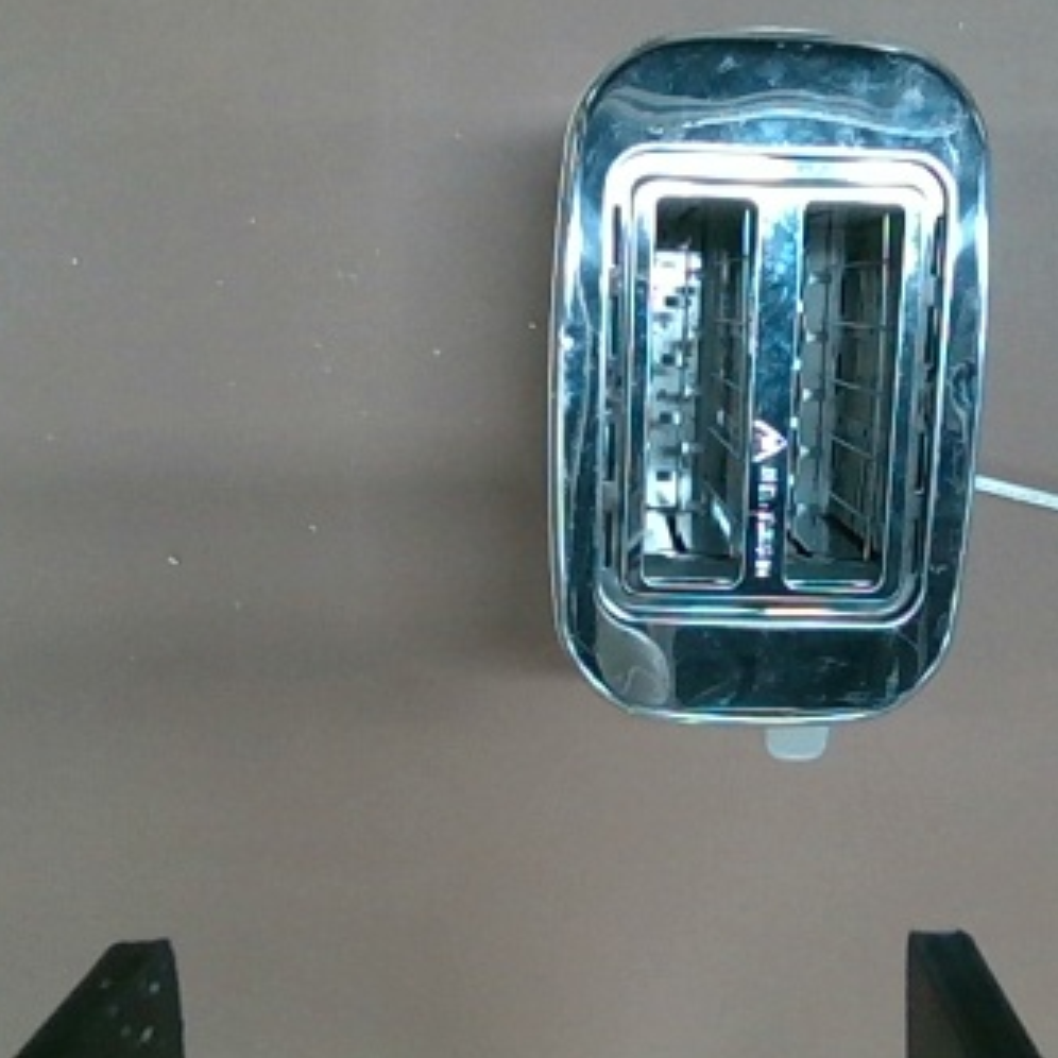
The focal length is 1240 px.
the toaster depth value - 0.441 m
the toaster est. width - 0.156 m
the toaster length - 0.247 m
